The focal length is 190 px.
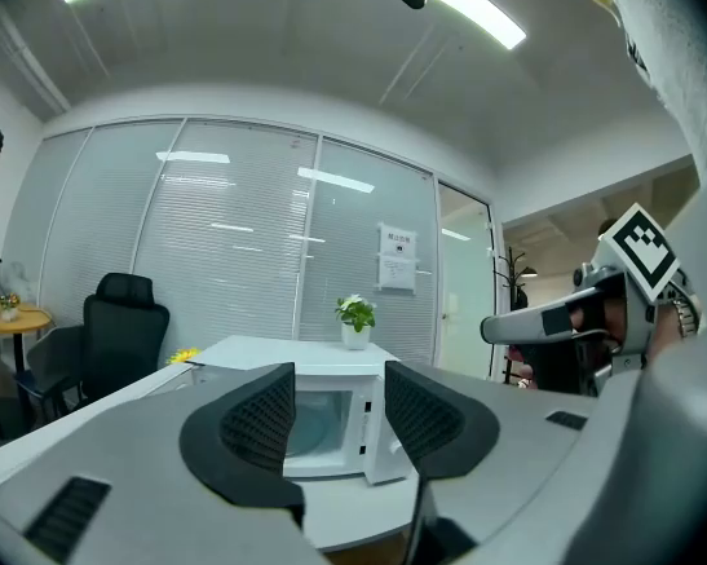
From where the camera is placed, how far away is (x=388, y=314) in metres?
1.444

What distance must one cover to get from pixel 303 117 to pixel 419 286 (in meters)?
1.750

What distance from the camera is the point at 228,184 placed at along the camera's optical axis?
1.078 meters

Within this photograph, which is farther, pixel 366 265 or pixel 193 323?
pixel 366 265

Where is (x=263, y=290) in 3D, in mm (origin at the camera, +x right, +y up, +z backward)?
(-563, -54, -1144)

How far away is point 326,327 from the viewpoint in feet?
4.172

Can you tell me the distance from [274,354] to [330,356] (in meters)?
0.132

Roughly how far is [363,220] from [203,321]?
4.246 ft

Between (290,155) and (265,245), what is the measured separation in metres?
0.723

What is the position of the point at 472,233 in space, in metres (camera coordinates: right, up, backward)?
(1.328, 0.528, -1.955)

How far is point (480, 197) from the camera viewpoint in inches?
79.50

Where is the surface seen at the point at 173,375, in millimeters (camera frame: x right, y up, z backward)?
(-265, -146, -213)

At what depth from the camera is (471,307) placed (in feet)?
6.007

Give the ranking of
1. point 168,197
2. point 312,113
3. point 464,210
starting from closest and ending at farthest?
point 168,197
point 312,113
point 464,210

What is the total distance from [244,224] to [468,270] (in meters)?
2.041

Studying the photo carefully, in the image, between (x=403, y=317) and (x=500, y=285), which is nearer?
(x=403, y=317)

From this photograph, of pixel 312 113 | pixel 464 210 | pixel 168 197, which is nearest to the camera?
pixel 168 197

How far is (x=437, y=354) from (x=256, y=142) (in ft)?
7.389

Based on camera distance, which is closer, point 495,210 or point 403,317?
point 403,317

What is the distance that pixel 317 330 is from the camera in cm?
125.0

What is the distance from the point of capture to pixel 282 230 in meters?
1.204

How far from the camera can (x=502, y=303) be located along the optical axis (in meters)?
1.949

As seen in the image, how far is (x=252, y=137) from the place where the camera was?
114.2cm
